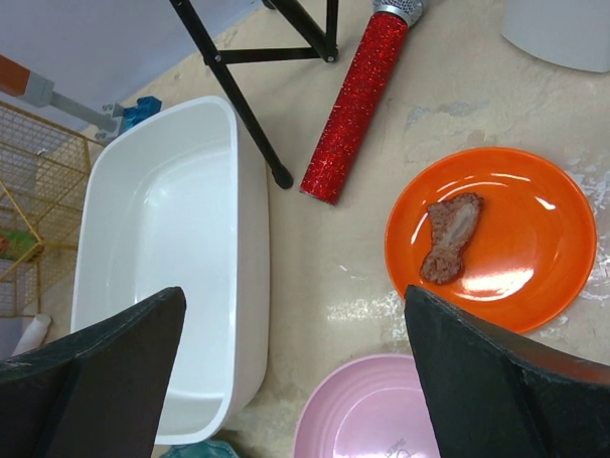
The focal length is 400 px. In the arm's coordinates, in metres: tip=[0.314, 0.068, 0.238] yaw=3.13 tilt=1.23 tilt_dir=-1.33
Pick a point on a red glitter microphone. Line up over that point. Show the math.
Red glitter microphone: pixel (392, 20)
Where the gripper would land: (449, 330)
Offset right in the image ≈ -0.009 m
Offset up in the image ≈ 0.278 m
Image right, in the arm's axes = (cos(yaw), sin(yaw)) = (cos(3.13), sin(3.13)) = (-1.000, 0.012)
Image up, in the arm's axes = (-sin(yaw), cos(yaw)) = (-0.012, -1.000)
Move = offset right × image right + offset up × image up = -0.009 × (-1.000, 0.012) + 0.278 × (-0.012, -1.000) = (0.006, -0.278) m
Goal = tip + move = (0.314, 0.068) + (0.006, -0.278) = (0.320, -0.210) m
Distance to move = √(0.006² + (-0.278)²) = 0.278 m
Lined up to begin with (within 0.02 m)? 0.278 ≥ 0.02, so no
